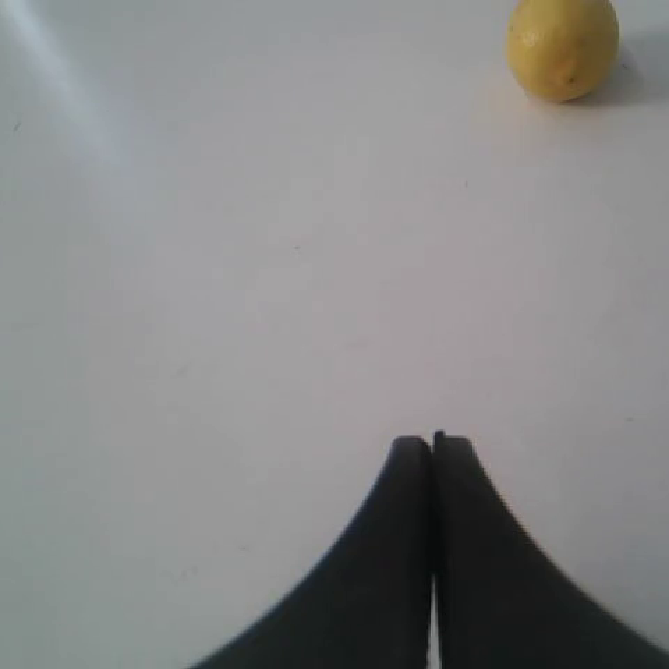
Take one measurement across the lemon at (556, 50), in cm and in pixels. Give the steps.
True size ≈ 5.3 cm
Endpoints: (506, 50), (616, 50)
Size in pixels = 616 - 506 = 110 px
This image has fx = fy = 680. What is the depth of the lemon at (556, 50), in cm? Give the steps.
Depth = focal length × true size / size in pixels = 680 × 5.3 / 110 = 32.8 cm
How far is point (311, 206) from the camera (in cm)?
33.6
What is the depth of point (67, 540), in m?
0.238
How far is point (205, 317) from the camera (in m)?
0.297
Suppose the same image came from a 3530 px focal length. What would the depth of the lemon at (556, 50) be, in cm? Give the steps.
Depth = focal length × true size / size in pixels = 3530 × 5.3 / 110 = 170.1 cm
